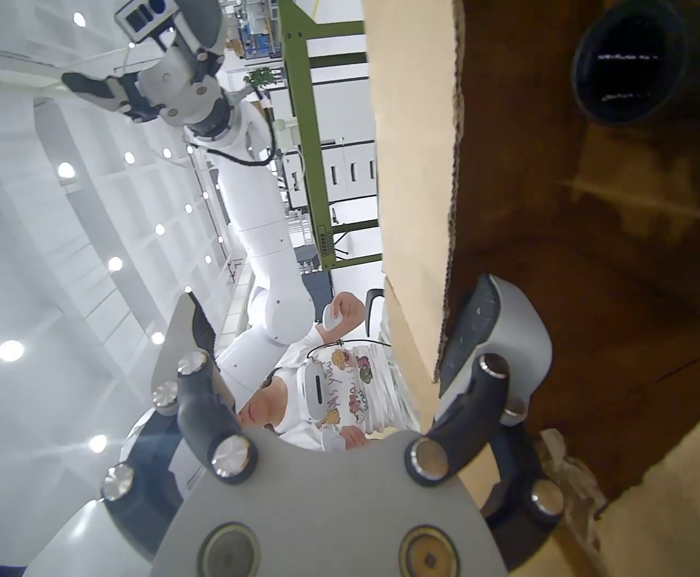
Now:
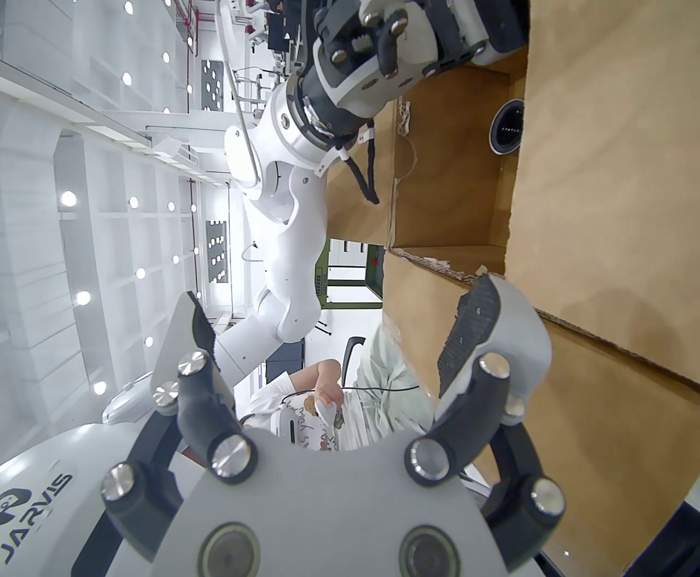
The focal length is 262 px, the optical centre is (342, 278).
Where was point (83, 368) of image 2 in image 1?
[138, 324]
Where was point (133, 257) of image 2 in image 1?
[147, 214]
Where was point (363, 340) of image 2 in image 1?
[382, 292]
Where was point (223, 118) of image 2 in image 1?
hidden
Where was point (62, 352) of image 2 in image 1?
[115, 316]
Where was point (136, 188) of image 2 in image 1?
[128, 142]
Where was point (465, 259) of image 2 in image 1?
hidden
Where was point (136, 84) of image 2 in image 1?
[91, 22]
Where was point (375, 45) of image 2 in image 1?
out of view
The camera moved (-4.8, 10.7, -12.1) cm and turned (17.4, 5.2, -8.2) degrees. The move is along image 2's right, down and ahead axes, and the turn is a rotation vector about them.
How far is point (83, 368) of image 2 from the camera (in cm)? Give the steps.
In image 1: (138, 324)
Lens distortion: too large to triangulate
Depth by eye ≈ 399.6 cm
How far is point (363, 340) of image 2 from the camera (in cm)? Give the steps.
In image 1: (382, 292)
Lens distortion: small
Corrected for the turn = (382, 292) rotated by (-17.4, -5.2, 8.2) degrees = (351, 379)
Parallax in y = 379 − 340 = 39 px
Pixels from centre = 379 − 278 = 101 px
Depth = (focal length × move down − pixels from centre × move ahead) ÷ parallax = (262 × 10.7 − 101 × (-12.1)) ÷ 39 = (2803.4 − (-1222.1)) ÷ 39 = 4025.5 ÷ 39 = 103.2 cm
